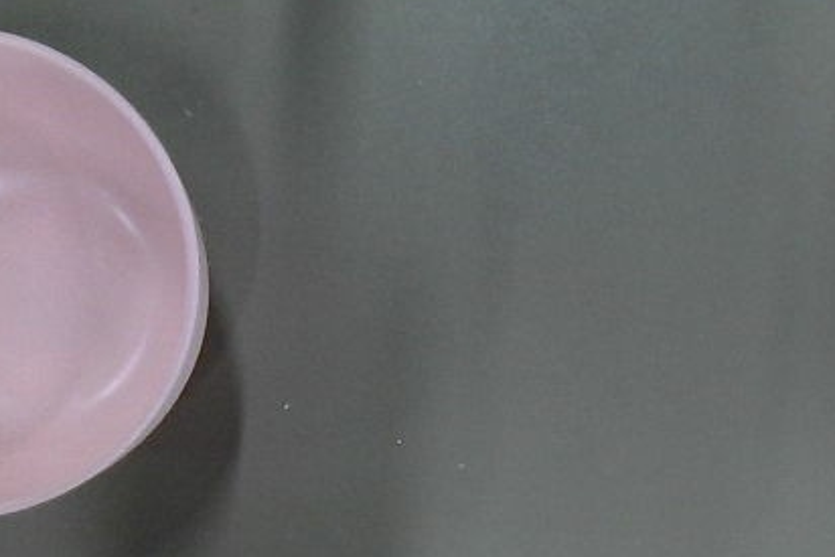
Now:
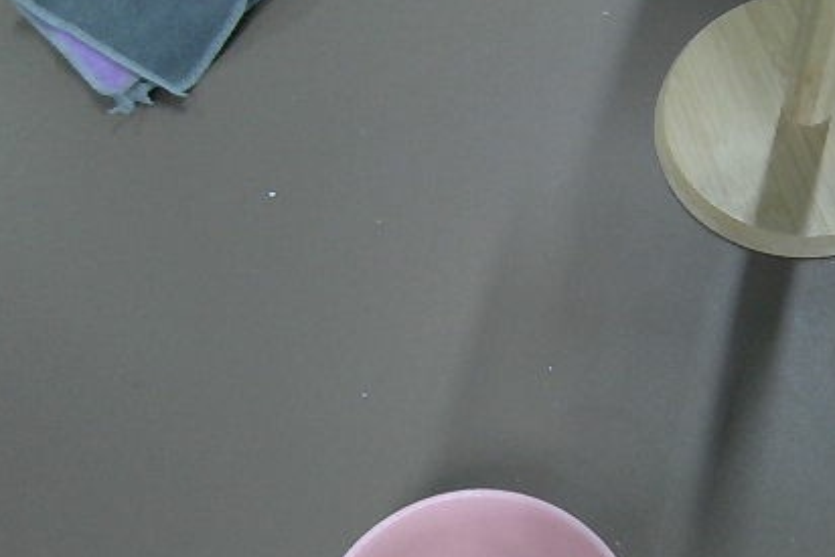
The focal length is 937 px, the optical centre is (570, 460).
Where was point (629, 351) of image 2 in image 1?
out of view
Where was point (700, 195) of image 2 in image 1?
out of view
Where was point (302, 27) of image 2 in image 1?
out of view
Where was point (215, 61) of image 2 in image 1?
out of view
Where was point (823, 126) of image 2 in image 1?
out of view
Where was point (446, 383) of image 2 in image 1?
out of view
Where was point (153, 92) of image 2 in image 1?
out of view
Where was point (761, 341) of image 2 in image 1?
out of view
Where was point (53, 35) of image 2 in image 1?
out of view
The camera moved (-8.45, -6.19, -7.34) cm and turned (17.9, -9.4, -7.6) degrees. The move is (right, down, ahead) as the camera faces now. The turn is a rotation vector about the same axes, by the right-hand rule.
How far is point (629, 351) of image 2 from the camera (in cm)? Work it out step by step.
Match in image 1: out of view, so can't triangulate
Depth: about 45.0 cm
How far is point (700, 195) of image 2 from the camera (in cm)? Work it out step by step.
Match in image 1: out of view, so can't triangulate
Depth: about 46.0 cm
